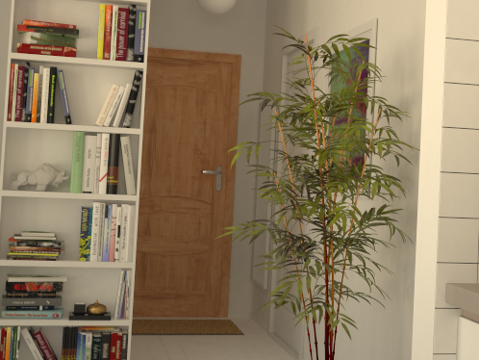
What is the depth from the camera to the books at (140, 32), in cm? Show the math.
Opposite edges: (141, 9), (138, 61)
True span parallel to the image plane ≈ 28.6 cm
Span in the image = √((141 - 138)² + (61 - 9)²) = 52 px
Focal length ≈ 850 px
Depth = focal length × true span / span in the image = 850 × 28.6 / 52 = 467.5 cm
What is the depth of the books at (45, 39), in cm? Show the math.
Opposite edges: (19, 36), (76, 41)
True span parallel to the image plane ≈ 30.8 cm
Span in the image = √((76 - 19)² + (41 - 36)²) = 57 px
Depth = focal length × true span / span in the image = 850 × 30.8 / 57 = 459.3 cm
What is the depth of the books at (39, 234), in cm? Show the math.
Opposite edges: (20, 234), (55, 235)
True span parallel to the image plane ≈ 18.7 cm
Span in the image = √((55 - 20)² + (235 - 234)²) = 35 px
Depth = focal length × true span / span in the image = 850 × 18.7 / 35 = 454.1 cm
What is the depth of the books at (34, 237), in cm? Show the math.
Opposite edges: (13, 236), (56, 236)
True span parallel to the image plane ≈ 22.8 cm
Span in the image = 56 - 13 = 43 px
Depth = focal length × true span / span in the image = 850 × 22.8 / 43 = 450.7 cm
